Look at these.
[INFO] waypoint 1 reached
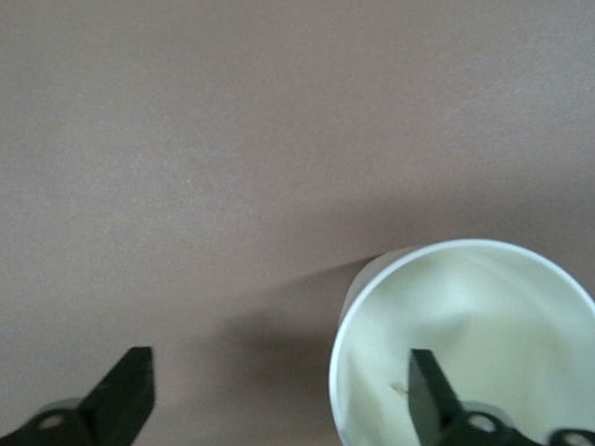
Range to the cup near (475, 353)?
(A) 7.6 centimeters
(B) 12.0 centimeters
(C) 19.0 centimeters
(C)

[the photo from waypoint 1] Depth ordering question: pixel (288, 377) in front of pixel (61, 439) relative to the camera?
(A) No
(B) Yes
(A)

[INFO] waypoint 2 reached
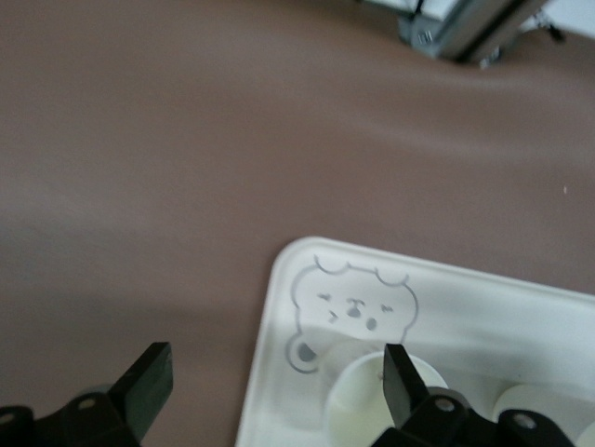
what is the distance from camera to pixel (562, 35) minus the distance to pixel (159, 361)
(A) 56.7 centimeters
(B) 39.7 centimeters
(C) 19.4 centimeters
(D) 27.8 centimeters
(C)

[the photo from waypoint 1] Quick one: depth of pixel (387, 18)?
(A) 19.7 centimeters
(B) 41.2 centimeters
(A)

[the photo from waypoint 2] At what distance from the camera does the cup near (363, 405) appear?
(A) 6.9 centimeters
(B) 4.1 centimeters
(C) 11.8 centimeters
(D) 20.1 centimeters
(D)

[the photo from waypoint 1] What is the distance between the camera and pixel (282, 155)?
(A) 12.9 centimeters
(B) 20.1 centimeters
(B)

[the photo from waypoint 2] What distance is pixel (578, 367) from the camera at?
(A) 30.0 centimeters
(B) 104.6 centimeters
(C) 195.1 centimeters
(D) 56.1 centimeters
(A)

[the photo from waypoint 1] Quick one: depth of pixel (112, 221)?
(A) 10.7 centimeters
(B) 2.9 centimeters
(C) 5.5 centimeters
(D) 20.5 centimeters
(D)

